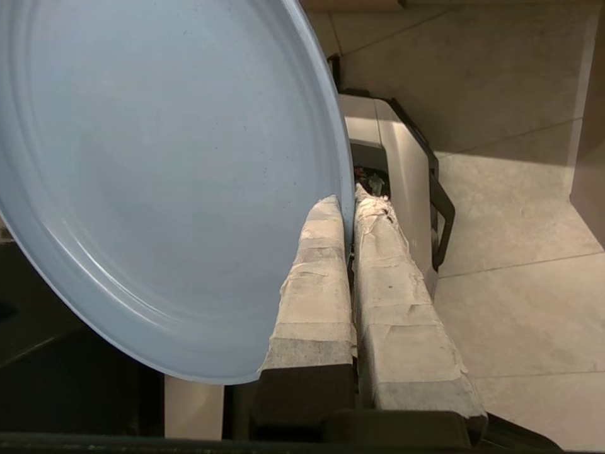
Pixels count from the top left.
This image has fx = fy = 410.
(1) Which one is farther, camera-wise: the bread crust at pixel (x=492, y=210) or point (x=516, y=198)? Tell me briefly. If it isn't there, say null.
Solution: null
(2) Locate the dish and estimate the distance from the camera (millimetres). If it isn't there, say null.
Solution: (x=143, y=176), 196 mm
